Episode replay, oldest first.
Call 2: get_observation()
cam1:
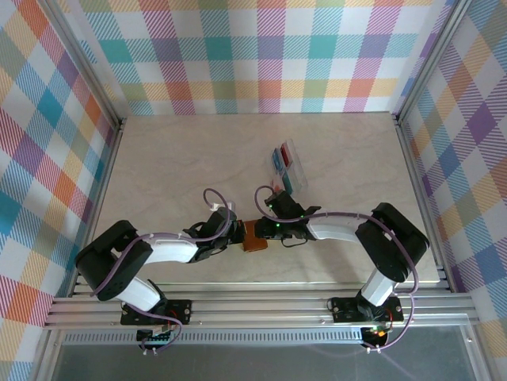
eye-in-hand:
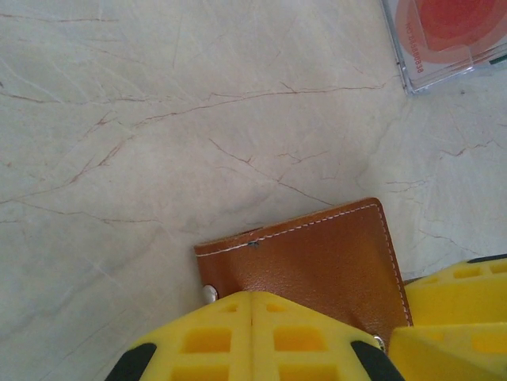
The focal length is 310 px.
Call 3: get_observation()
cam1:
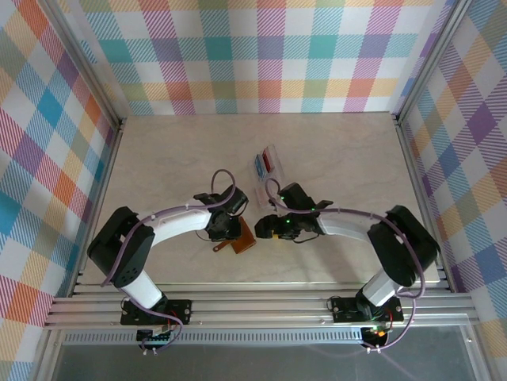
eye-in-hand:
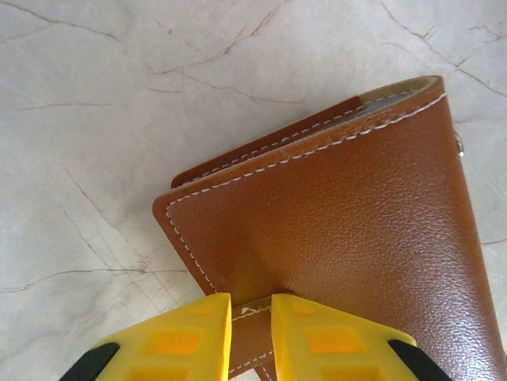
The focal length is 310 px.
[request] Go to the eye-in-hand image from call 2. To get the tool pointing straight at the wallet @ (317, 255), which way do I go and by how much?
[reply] 2.3 centimeters right, 0.5 centimeters up
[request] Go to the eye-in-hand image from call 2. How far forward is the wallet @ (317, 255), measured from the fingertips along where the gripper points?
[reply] 1.9 centimeters
